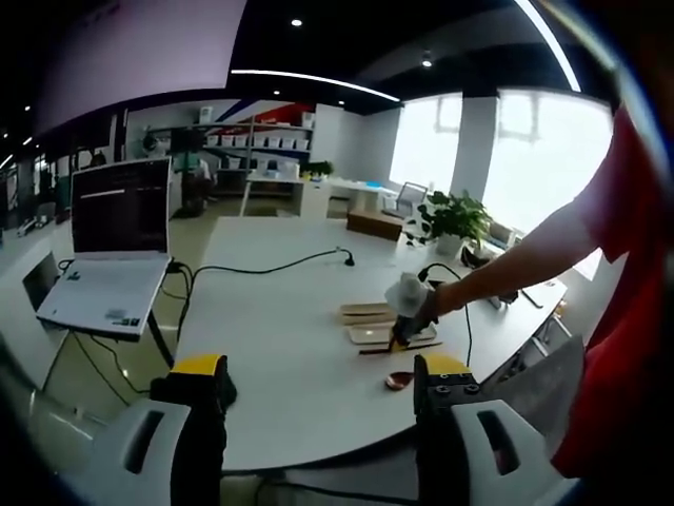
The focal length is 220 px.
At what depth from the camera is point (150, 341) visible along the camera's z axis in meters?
1.123

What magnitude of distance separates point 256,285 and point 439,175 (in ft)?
12.164

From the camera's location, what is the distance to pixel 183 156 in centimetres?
332.9

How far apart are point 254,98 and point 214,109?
1.144 metres

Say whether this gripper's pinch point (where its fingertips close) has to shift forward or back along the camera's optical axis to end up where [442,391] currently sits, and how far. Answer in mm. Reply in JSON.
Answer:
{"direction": "back", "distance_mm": 55}

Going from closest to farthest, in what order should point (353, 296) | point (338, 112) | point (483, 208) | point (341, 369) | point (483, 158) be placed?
point (341, 369) < point (353, 296) < point (483, 208) < point (483, 158) < point (338, 112)

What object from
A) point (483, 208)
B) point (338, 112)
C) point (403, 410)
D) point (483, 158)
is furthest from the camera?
point (338, 112)

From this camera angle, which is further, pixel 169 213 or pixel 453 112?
pixel 169 213

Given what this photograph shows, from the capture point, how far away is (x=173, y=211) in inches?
137.50

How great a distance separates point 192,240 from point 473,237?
10.547 feet

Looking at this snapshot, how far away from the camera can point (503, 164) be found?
2087mm

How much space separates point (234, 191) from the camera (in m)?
5.113

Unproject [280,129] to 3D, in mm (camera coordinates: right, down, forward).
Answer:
(-1308, -3302, 5086)

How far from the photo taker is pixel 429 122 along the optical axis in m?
3.425

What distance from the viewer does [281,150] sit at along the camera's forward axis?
5.232 metres

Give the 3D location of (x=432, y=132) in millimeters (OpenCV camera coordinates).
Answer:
(1897, -2285, 3381)

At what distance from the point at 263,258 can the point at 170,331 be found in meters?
1.268

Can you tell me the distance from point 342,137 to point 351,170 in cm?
97.4

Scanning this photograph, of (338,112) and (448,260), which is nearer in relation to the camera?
(448,260)

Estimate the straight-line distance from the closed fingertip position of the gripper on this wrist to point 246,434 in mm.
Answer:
283

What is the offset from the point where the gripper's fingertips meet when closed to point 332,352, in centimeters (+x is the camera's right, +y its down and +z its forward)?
(0.6, 15.5, 31.6)

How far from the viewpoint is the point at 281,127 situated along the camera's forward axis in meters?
5.013

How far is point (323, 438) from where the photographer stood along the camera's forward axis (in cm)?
26.1

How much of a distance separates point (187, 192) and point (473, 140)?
524.9 cm

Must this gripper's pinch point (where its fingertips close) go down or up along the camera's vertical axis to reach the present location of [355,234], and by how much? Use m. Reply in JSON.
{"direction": "up", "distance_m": 0.159}

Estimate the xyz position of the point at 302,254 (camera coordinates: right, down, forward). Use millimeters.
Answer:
(-107, -2, 857)

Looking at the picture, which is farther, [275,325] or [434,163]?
[434,163]
